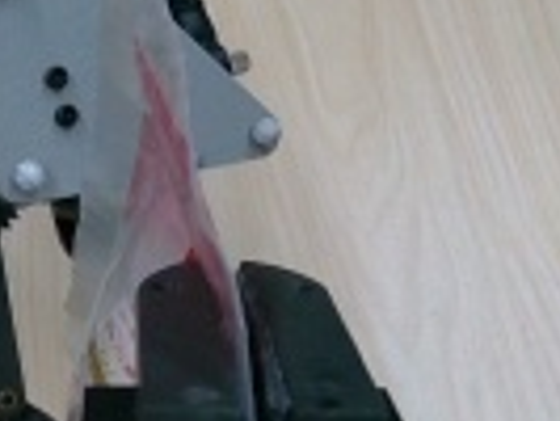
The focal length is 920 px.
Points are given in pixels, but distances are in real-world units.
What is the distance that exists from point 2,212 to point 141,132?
0.285ft

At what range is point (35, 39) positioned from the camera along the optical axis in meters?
0.17

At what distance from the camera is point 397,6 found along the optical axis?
484 mm

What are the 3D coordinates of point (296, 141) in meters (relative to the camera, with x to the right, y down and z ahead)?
(0.006, -0.032, 0.435)

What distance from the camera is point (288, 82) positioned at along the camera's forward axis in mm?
452

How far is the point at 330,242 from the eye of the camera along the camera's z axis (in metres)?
0.41

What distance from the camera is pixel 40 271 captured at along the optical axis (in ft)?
1.26

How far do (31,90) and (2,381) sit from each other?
0.08m

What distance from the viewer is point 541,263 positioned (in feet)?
1.37

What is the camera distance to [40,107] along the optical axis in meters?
0.17

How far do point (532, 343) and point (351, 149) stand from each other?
0.12 metres

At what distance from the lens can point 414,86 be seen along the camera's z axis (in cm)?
45.8

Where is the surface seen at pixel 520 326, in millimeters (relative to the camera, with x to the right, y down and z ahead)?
(99, 49, 400)

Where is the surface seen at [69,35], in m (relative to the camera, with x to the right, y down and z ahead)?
(-0.040, -0.033, 0.170)

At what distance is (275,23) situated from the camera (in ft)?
1.54

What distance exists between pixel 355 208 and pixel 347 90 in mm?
65
